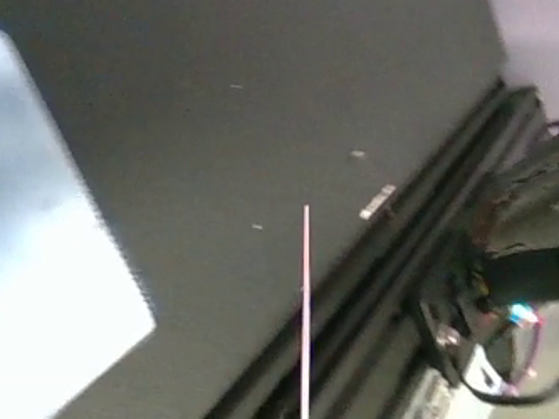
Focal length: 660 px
**How far from the camera would you say the spot at <130, 399> is?
A) 401 mm B) 766 mm C) 210 mm D) 110 mm**
C) 210 mm

**what is the distance from camera to the spot at <177, 129> minus the distance to the spot at <52, 382>
A) 63 mm B) 133 mm C) 14 mm D) 29 mm**
A) 63 mm

**Please report how much more distance separates the camera from the spot at <257, 371> than from the spot at <86, 150>.
A) 48 mm B) 9 mm C) 27 mm D) 15 mm**
A) 48 mm

**Give me the depth of the spot at <482, 71>.
A) 282 mm B) 145 mm C) 550 mm**
C) 550 mm

**From this vantage point, how far off is the spot at <551, 9>?
A) 304 mm B) 648 mm C) 143 mm**
B) 648 mm

**How far is the spot at <177, 129> away from the spot at <52, 382>?
A) 22 mm B) 104 mm C) 62 mm D) 37 mm**
B) 104 mm

